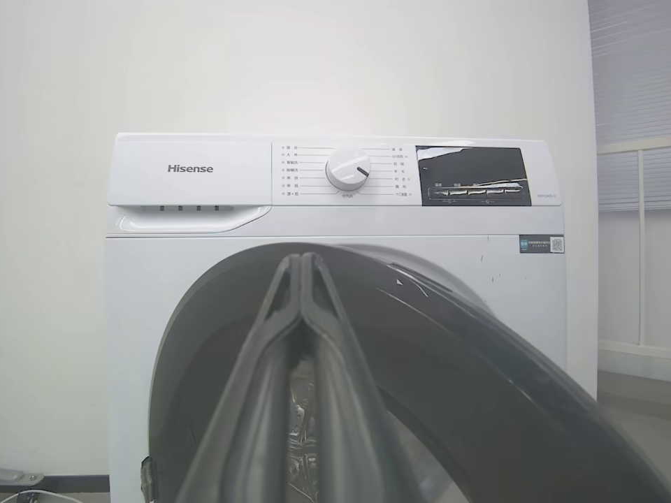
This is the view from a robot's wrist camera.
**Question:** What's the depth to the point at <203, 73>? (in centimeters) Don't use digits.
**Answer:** Ninety-three centimetres

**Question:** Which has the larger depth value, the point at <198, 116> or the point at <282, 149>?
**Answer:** The point at <198, 116>

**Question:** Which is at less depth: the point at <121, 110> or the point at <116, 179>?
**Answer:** The point at <116, 179>

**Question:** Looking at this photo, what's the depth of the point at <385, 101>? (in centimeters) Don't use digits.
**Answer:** One hundred one centimetres

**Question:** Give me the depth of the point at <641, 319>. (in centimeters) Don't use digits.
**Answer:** One hundred forty-nine centimetres

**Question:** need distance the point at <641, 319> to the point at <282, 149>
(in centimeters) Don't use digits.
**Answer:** One hundred seventy-eight centimetres

